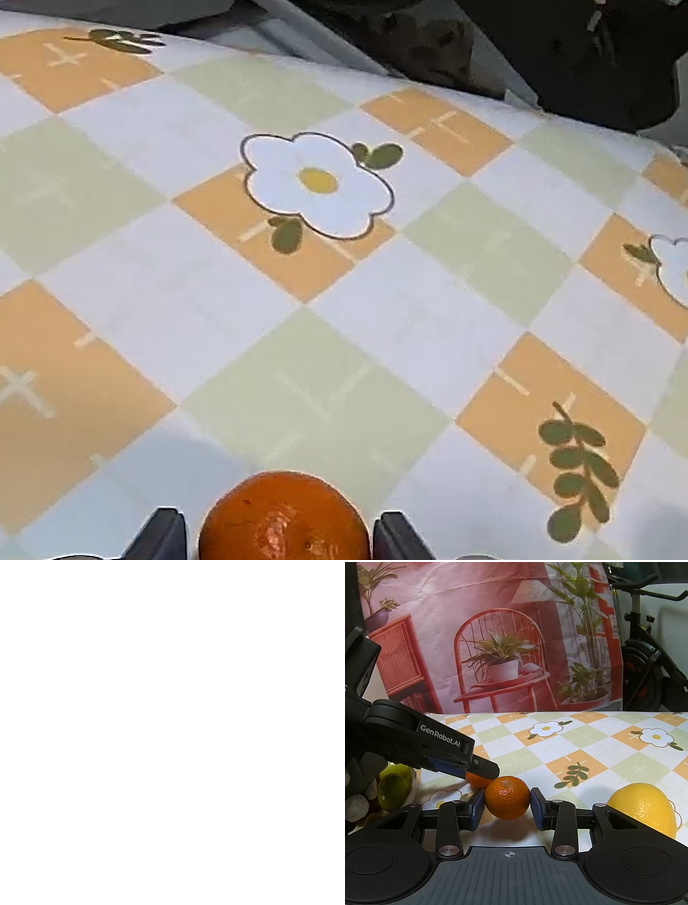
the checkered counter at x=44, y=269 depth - 20.4 cm
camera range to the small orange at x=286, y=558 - 13.9 cm
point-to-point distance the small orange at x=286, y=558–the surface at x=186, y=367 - 7.4 cm
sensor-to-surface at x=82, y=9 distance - 91.4 cm
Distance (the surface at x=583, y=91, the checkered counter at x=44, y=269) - 105.4 cm
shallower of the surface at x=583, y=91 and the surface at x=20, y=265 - the surface at x=20, y=265
